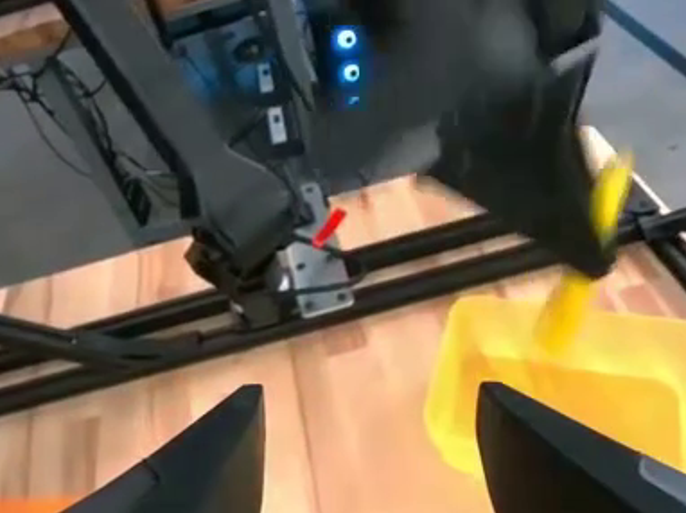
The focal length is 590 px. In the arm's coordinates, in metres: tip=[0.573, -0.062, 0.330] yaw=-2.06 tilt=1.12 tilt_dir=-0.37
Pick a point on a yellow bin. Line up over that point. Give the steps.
Yellow bin: pixel (582, 384)
Where the gripper would land: below the picture
Offset right in the picture ≈ 0.121 m
Offset up in the picture ≈ 0.215 m
Picture right, in the arm's axes = (cos(yaw), sin(yaw)) = (cos(-2.06), sin(-2.06)) = (-0.470, -0.883)
Picture up, in the arm's axes = (-sin(yaw), cos(yaw)) = (0.883, -0.470)
Move = offset right × picture right + offset up × picture up = 0.121 × (-0.470, -0.883) + 0.215 × (0.883, -0.470) = (0.133, -0.208) m
Target = tip + move = (0.573, -0.062) + (0.133, -0.208) = (0.706, -0.270) m
Length of the move = √(0.133² + (-0.208)²) = 0.247 m
Lined up already (within 0.02 m)? 0.247 ≥ 0.02, so no
